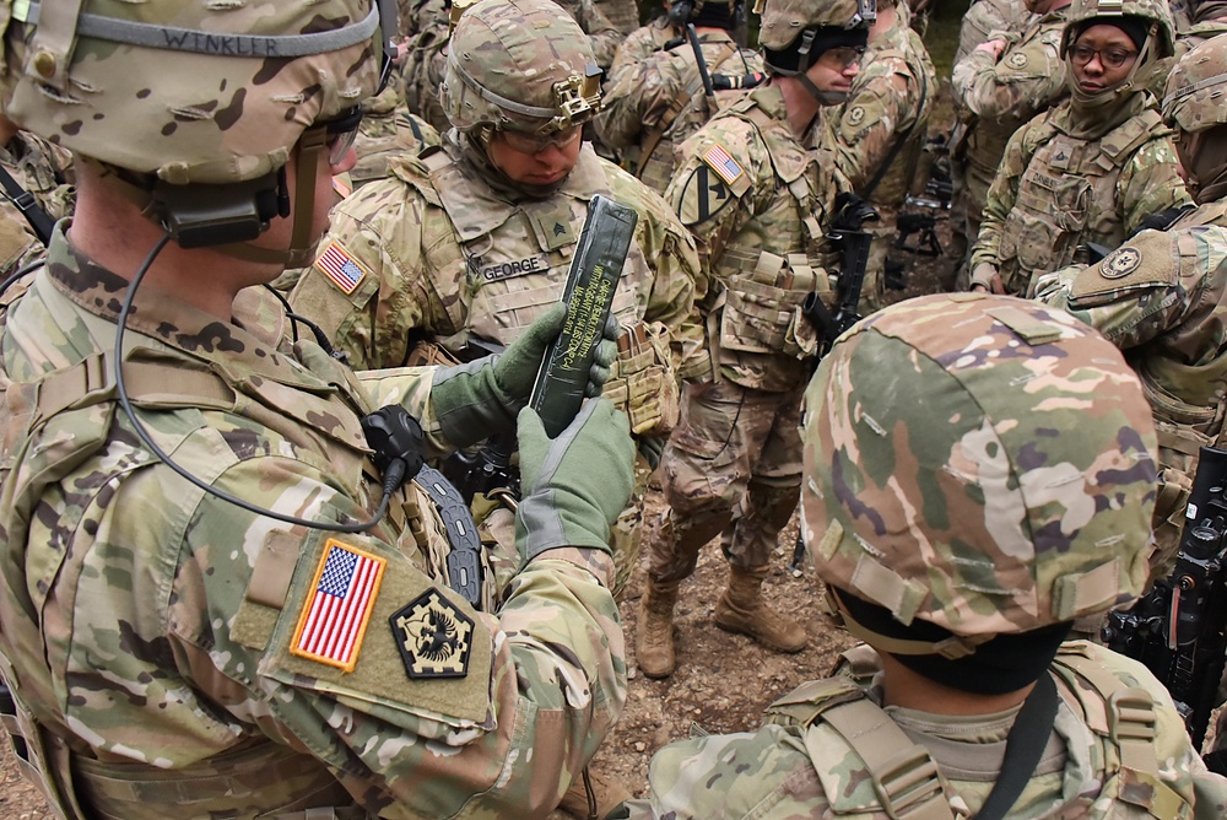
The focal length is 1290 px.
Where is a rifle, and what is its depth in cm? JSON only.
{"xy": [847, 292], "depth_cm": 215.4}
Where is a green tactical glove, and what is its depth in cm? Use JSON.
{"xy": [507, 382], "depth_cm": 135.8}
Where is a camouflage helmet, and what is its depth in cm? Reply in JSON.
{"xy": [978, 465], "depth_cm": 97.0}
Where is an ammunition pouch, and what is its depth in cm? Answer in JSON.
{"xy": [646, 379], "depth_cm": 169.6}
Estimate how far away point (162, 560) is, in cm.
97.5
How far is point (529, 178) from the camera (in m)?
1.645
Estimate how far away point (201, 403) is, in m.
1.017
